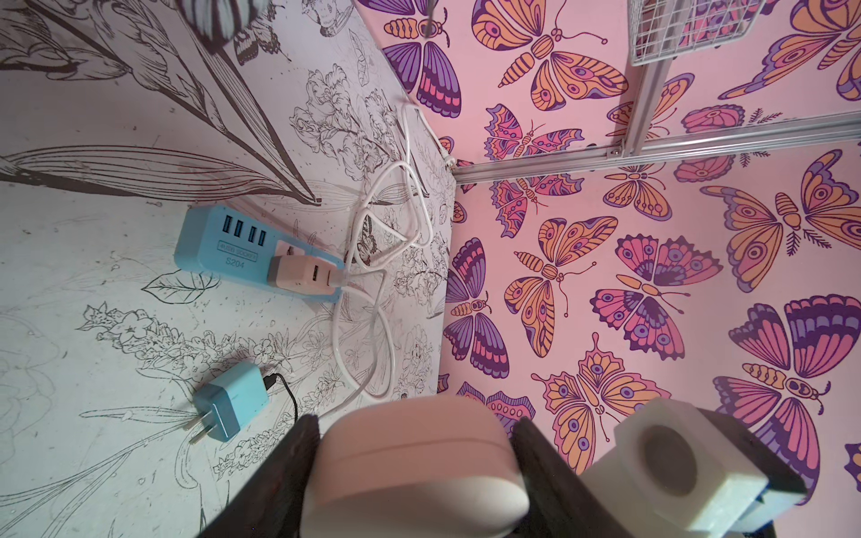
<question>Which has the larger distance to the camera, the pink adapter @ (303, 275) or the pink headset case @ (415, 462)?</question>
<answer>pink adapter</answer>
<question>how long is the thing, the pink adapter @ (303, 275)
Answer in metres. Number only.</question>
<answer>0.066</answer>
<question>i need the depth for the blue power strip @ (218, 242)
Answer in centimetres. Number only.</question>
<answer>22.9</answer>
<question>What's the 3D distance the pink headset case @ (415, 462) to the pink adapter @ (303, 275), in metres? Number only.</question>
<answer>0.210</answer>
